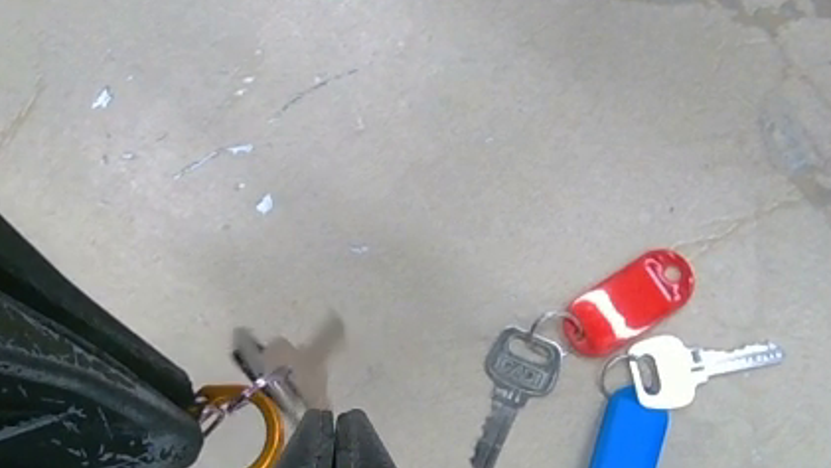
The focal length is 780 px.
To separate the grey key at (522, 362) from the white-headed key at (668, 368) by inserting the gripper between them, on which side of the white-headed key at (668, 368) does it enter in the image, right or left?
A: right
B: left
B
To fix the centring error on the white-headed key at (668, 368), should the camera be rotated right or left?
A: left
B: right
B
Which side of the grey key at (522, 362), left or right from the camera's view, is nearer to the red-tagged key at (650, 289) for a hand to reach in?
A: left
B: right
B
Which way should the wrist camera pan, left or right, to push the blue tag at (632, 431) out of the image soonest?
A: left
B: right
A
